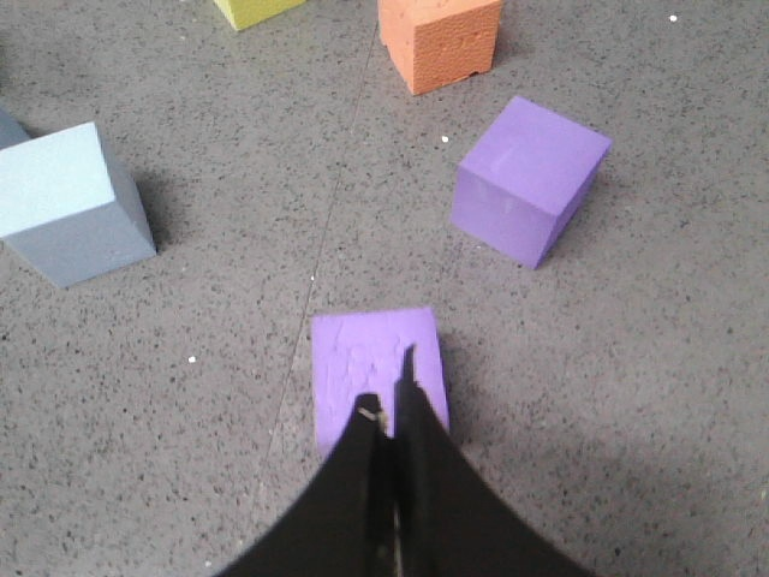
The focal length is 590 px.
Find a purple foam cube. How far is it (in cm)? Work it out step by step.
Pixel: (526, 174)
Opposite edges: (487, 242), (559, 115)
Span in the image = sqrt((559 - 487)^2 + (242 - 115)^2) = 146 px
Physical span ≈ 8.0 cm
Depth = focal length * physical span / span in the image = 590 * 8.0 / 146 = 32.3 cm
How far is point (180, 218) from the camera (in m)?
0.374
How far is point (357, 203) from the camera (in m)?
0.376
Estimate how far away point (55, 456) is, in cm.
30.9
